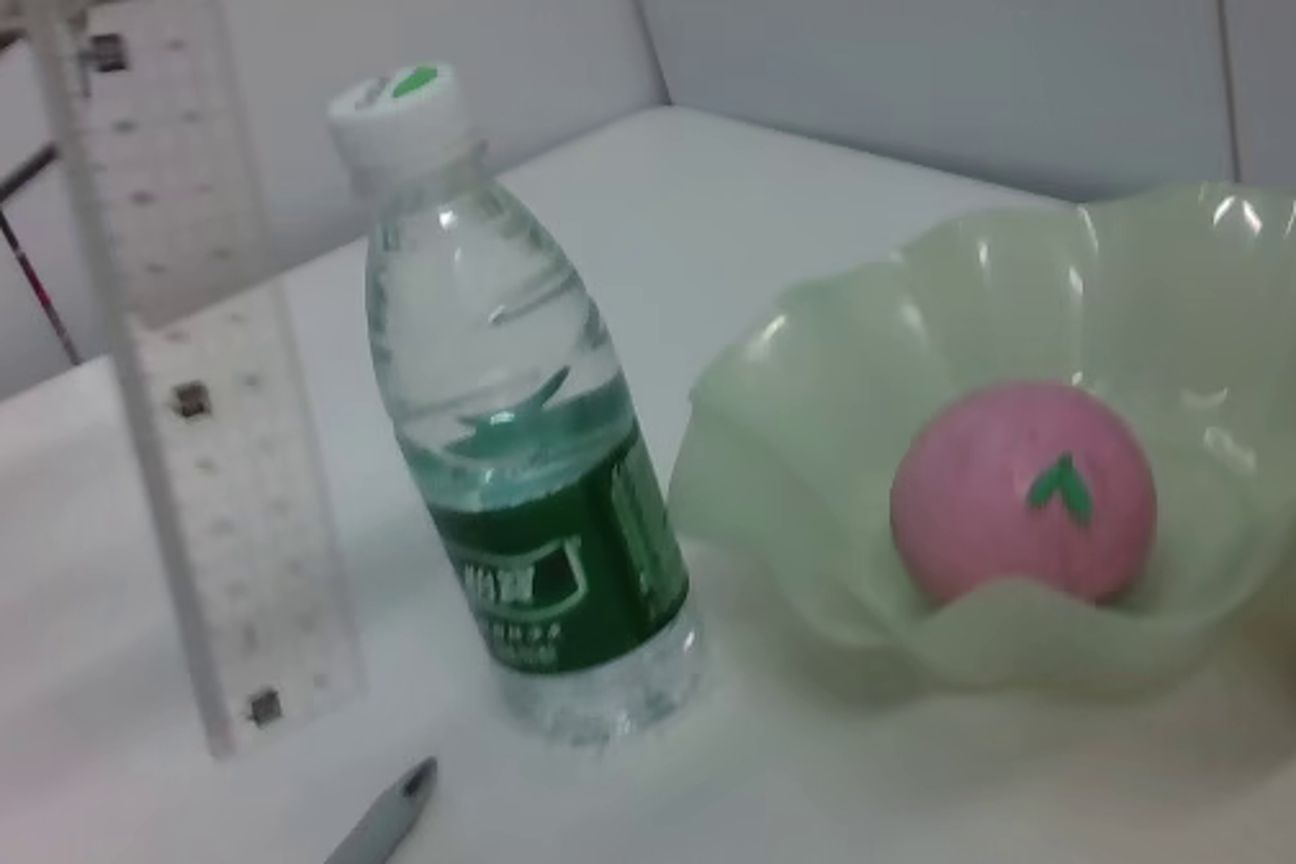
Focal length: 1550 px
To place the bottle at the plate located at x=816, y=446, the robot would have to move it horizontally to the right in the image.
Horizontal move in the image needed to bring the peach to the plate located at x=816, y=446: left.
